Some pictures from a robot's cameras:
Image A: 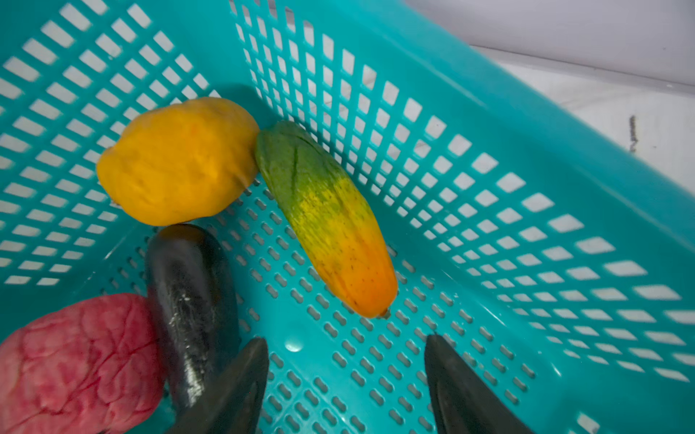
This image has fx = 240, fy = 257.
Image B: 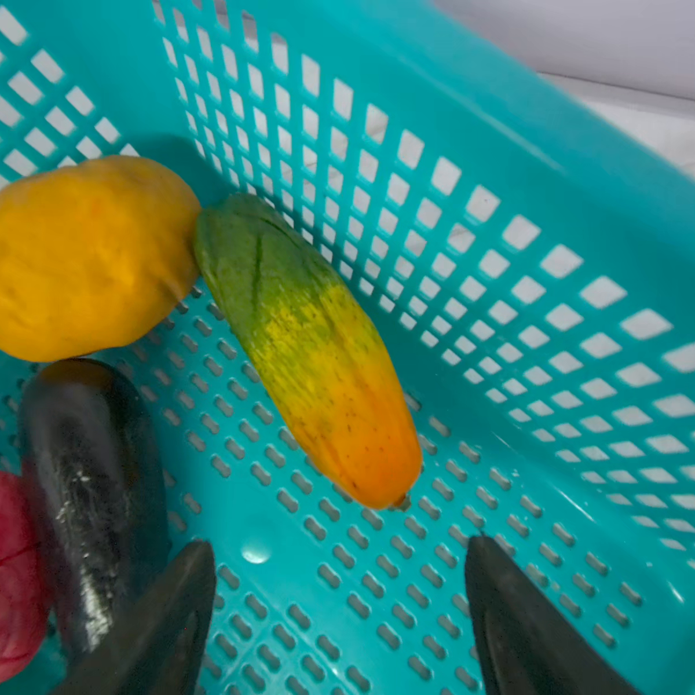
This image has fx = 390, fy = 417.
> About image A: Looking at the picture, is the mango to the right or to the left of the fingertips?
left
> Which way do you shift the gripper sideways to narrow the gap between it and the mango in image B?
left
